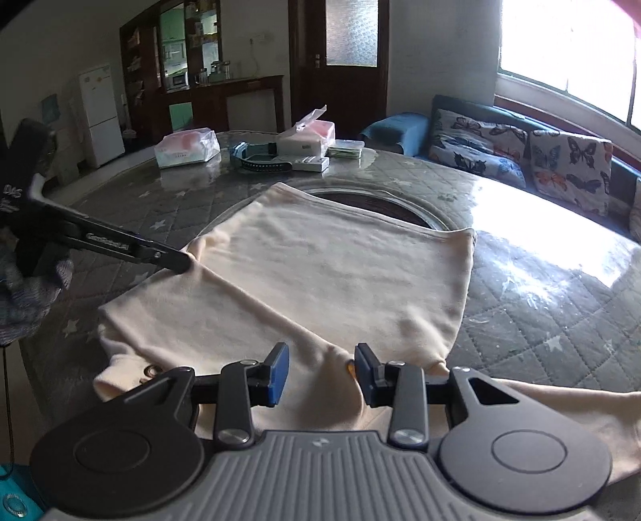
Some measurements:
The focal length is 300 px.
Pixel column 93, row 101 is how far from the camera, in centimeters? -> 248.7cm
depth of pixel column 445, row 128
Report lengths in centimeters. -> 159.0cm
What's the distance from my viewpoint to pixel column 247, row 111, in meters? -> 2.344m
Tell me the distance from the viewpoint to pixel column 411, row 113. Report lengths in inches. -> 67.0in
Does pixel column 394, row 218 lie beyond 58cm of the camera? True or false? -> false
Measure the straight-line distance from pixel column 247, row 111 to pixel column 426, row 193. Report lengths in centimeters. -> 249.8cm
